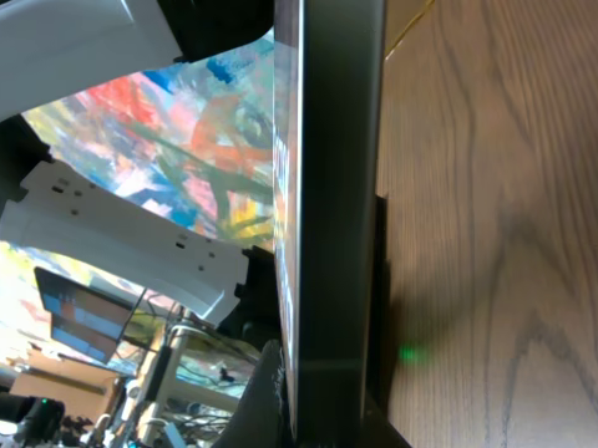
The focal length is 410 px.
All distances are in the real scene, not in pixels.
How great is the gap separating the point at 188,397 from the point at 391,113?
139.6 centimetres

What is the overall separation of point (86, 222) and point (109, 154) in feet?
3.141

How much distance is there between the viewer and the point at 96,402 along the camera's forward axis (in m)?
3.407

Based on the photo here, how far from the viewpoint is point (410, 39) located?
2.282 ft

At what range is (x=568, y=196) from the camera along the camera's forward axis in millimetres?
297

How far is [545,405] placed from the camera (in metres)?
0.253

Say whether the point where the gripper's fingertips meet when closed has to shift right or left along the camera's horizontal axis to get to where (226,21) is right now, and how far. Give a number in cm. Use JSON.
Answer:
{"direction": "left", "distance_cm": 3.5}

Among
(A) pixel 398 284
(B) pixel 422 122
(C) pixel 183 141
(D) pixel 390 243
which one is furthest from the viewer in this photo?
(C) pixel 183 141

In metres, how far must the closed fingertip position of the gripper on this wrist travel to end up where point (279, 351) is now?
0.010

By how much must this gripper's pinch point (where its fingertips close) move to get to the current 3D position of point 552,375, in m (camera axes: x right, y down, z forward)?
(0.162, 0.061, 0.161)

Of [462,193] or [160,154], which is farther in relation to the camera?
[160,154]

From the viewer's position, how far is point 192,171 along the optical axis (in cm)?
116.0

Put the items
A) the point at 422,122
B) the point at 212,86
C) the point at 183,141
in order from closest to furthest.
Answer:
the point at 422,122 < the point at 212,86 < the point at 183,141

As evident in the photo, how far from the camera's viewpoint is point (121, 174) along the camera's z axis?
123.5cm

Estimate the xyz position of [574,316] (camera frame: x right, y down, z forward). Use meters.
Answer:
(0.176, 0.059, 0.258)

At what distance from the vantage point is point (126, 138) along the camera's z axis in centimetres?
109.9

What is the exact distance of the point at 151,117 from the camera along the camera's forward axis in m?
1.016

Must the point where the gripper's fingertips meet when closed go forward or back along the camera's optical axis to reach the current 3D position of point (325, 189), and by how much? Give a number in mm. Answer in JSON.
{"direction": "back", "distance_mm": 46}

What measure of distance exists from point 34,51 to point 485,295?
35.2 centimetres

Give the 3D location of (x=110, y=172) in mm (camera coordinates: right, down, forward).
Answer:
(-583, -160, 1234)

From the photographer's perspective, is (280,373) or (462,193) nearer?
(280,373)

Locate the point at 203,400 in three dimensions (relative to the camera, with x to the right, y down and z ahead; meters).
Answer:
(-0.380, 0.702, 1.601)

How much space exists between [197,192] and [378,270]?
87.4cm

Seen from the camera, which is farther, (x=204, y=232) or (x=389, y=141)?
(x=204, y=232)

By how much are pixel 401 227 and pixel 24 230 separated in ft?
1.235

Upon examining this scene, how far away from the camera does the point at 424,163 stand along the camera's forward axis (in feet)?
1.624

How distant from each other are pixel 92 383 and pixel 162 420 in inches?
94.41
